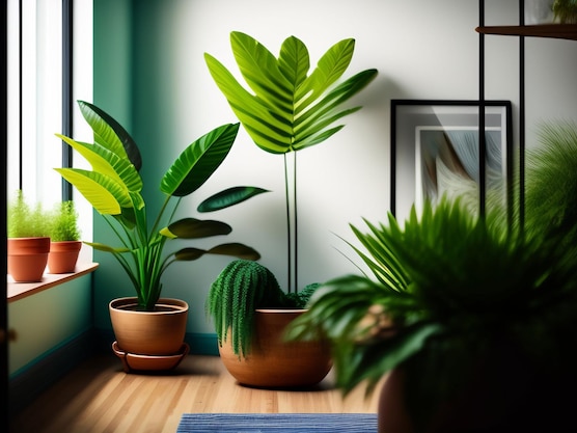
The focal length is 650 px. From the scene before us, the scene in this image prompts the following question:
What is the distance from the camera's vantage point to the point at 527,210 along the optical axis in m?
2.27

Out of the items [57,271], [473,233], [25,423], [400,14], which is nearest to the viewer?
[473,233]

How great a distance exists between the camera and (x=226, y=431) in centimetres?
220

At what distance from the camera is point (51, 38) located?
310cm

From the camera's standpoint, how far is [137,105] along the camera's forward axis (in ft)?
11.6

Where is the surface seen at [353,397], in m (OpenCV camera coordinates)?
(0.27, 0.75, 2.72)

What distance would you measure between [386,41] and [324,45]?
0.33 metres

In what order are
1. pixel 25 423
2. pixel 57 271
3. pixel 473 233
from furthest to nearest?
pixel 57 271 → pixel 25 423 → pixel 473 233

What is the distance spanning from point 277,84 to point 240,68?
0.20m

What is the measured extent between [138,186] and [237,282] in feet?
2.18

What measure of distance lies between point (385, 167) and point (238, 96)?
2.90ft

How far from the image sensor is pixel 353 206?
3.47 meters

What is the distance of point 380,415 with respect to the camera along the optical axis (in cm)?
110

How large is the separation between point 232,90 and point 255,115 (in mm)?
162

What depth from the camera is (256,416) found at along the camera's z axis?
93.9 inches

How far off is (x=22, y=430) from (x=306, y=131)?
1.81 m

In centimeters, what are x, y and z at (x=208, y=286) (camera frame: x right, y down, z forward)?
(-43, 38, 350)

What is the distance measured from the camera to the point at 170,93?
3492mm

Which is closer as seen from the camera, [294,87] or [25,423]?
[25,423]

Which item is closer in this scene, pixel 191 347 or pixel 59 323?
pixel 59 323

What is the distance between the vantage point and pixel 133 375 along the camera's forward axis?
2987mm

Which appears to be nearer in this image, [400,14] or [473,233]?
[473,233]

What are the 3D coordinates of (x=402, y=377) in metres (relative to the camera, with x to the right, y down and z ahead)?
(0.16, 0.22, 0.90)
